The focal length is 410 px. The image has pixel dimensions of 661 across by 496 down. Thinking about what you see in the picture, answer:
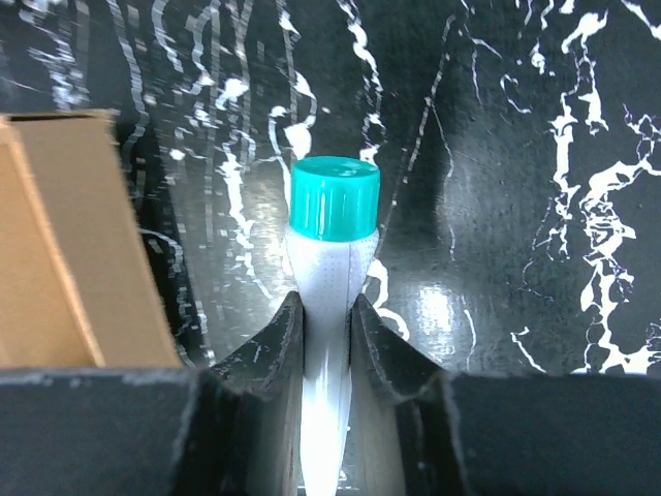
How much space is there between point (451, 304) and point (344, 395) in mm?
134

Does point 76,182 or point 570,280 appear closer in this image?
point 76,182

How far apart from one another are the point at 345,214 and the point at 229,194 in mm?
162

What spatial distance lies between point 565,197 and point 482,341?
0.320ft

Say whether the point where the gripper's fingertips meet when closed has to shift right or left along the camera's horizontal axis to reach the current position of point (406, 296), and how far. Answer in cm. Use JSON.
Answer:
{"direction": "right", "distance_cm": 4.7}

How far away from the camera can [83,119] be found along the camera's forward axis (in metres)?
0.212

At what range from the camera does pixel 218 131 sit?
246 millimetres

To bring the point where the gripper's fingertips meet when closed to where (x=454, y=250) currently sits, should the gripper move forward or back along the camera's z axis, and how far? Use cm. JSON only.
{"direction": "forward", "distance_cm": 9.1}

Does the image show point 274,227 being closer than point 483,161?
No

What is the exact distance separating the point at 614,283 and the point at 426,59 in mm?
165

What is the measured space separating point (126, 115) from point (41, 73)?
2.45 inches

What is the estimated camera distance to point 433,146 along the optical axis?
227mm

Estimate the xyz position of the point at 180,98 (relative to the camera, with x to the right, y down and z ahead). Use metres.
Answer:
(-0.094, -0.093, 0.244)

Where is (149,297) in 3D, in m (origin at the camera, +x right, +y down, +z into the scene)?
(-0.113, 0.027, 0.245)

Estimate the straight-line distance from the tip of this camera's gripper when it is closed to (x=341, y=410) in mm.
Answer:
37

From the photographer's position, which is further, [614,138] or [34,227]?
[34,227]

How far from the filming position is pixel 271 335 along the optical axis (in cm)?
10.2

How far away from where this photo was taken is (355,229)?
114 millimetres

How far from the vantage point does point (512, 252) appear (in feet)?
0.771

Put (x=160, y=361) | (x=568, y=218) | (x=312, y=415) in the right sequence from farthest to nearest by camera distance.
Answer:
(x=160, y=361) > (x=568, y=218) > (x=312, y=415)

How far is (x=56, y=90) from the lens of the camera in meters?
0.257

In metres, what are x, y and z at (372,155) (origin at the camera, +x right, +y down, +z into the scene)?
(0.022, -0.056, 0.234)

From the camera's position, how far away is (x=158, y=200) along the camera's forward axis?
0.869 feet

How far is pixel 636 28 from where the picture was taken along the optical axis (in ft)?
0.645

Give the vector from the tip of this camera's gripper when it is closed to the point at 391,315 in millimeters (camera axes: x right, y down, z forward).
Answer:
(38, 21, 109)

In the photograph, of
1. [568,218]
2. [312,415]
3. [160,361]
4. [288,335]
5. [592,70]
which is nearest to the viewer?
[288,335]

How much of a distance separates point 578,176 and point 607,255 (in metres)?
0.049
